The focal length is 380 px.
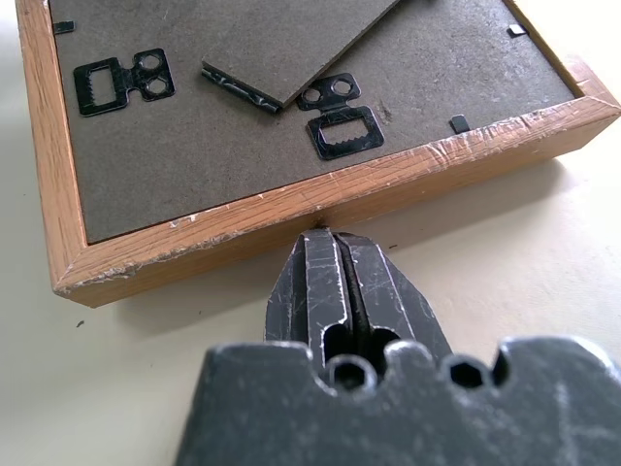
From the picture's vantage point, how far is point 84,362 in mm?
114

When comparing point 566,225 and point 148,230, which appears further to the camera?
point 566,225

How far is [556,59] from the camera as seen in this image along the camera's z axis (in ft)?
0.409

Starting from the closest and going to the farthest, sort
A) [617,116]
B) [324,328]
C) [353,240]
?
[324,328]
[353,240]
[617,116]

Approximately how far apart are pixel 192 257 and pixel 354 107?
67mm

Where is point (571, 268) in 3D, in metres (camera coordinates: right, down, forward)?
(0.086, 0.012, 0.123)

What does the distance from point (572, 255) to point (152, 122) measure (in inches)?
5.55

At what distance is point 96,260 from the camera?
0.097m

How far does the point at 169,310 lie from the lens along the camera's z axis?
0.121 m

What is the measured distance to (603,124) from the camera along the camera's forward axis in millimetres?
120

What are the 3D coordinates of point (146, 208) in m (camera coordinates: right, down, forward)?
(-0.043, -0.007, 0.104)

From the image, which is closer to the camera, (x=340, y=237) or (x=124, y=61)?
(x=340, y=237)

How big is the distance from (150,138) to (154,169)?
0.011 metres

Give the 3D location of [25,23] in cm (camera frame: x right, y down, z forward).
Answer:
(-9.7, -7.3, 13.2)

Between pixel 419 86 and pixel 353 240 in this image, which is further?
pixel 419 86

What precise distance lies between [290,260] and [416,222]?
63 millimetres

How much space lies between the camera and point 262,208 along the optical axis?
10.4 cm

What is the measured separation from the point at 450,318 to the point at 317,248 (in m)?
0.057

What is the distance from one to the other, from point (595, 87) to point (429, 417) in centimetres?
12.8

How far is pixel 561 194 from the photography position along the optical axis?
137 mm

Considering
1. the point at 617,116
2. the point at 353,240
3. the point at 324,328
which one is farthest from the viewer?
the point at 617,116

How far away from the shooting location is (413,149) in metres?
0.112

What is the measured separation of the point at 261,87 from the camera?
117 mm
